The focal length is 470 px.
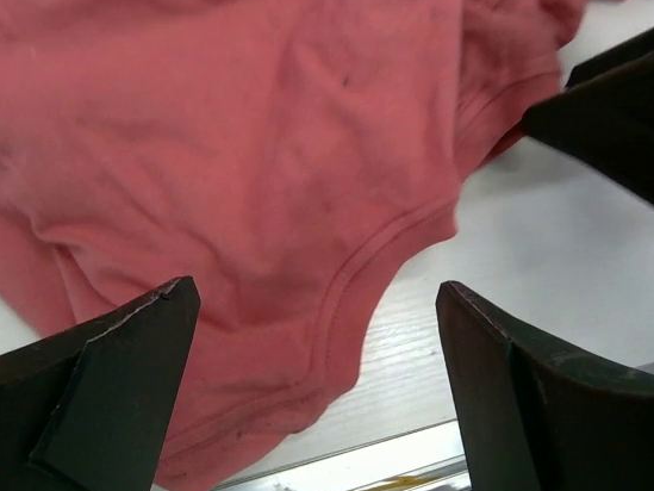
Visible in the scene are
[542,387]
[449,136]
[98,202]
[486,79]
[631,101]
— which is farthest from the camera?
[486,79]

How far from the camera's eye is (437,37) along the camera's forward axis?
0.713ft

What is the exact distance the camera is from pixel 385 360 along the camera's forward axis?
0.801 feet

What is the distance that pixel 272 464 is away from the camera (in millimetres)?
228

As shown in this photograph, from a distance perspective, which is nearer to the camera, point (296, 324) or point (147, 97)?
point (147, 97)

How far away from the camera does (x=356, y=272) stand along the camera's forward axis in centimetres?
22.9

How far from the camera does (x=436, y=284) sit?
25.4cm

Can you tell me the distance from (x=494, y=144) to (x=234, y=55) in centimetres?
14.5

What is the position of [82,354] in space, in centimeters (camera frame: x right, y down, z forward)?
(-4.5, 2.0, 8.7)

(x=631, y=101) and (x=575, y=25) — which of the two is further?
(x=575, y=25)

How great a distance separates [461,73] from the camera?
237 mm

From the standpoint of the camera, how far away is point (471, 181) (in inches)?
10.34

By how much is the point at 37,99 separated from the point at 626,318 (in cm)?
33.2

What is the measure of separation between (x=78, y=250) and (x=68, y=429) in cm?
13.5

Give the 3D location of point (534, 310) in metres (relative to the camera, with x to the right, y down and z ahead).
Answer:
(0.119, 0.037, 0.267)

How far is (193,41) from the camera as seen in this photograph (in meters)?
0.215

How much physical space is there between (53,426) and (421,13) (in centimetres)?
21.7
